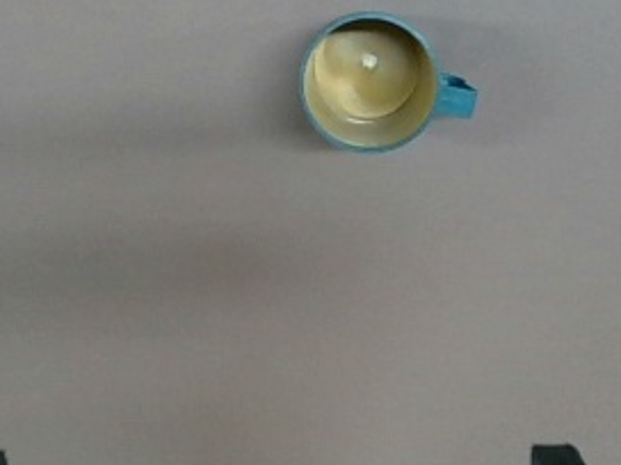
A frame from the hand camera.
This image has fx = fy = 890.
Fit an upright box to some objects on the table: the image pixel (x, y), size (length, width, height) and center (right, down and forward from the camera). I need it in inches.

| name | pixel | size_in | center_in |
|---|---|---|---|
| blue mug | [371, 80] | [4.0, 3.7, 1.2] | [1.7, -3.8, 23.2] |

